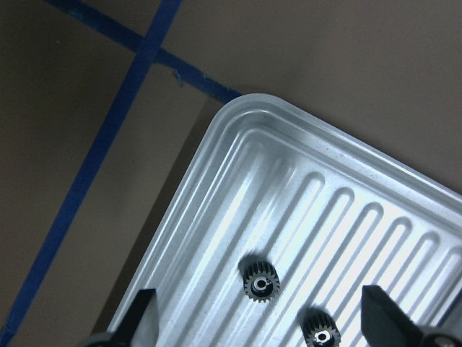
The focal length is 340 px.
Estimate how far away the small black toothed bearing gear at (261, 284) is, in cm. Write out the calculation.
True size ≈ 2.3 cm
Endpoints: (254, 262), (266, 299)
Size in pixels = sqrt((266 - 254)^2 + (299 - 262)^2) = 39 px
Depth = focal length * true size / size in pixels = 340 * 2.3 / 39 = 20.1 cm
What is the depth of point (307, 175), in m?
0.197
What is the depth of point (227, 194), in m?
0.199
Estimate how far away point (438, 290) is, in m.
0.209
